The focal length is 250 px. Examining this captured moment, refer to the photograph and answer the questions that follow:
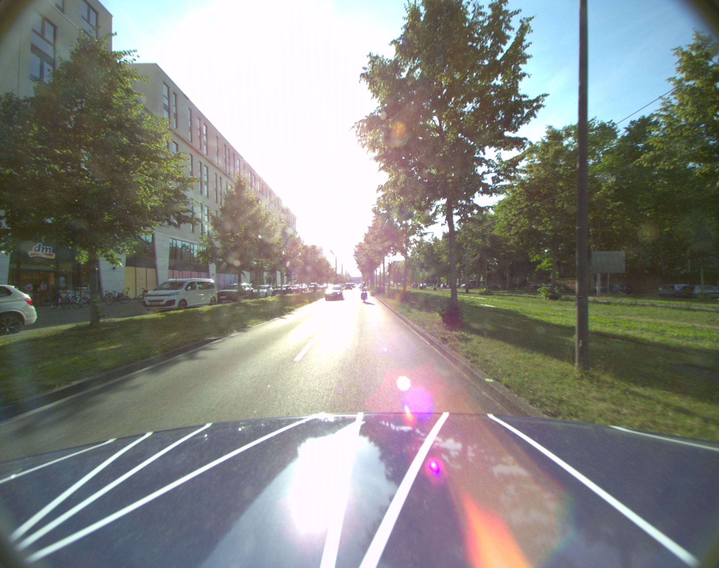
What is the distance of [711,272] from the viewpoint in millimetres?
28539

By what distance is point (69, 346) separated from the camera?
671cm

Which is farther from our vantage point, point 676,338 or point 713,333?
point 713,333

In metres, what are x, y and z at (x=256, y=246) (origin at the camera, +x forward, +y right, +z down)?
(18.16, -7.52, -2.90)

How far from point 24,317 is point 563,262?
5687 centimetres

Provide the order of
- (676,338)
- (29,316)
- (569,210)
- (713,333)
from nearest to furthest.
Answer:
1. (676,338)
2. (713,333)
3. (29,316)
4. (569,210)

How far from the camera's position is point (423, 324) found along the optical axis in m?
9.08

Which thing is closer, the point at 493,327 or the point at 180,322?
the point at 493,327

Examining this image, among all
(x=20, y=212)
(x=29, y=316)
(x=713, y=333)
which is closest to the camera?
(x=20, y=212)

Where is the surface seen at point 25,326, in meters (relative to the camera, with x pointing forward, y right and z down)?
(8.00, -10.64, 1.24)

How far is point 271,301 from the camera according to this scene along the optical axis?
2273 centimetres

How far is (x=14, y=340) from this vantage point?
734 cm

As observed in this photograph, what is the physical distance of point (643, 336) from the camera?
6.81 meters

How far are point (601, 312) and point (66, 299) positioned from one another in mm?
30382

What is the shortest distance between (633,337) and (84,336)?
15947 millimetres

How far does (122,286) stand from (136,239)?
64.6ft

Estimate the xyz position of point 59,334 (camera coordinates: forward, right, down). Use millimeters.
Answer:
(7973, -9531, 1501)

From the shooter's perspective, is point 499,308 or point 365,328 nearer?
point 365,328

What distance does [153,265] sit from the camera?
87.8 ft

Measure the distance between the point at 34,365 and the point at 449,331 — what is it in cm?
995

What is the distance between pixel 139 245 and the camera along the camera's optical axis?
30.9 feet

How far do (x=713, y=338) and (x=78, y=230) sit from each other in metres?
17.4

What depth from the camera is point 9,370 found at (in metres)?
4.95
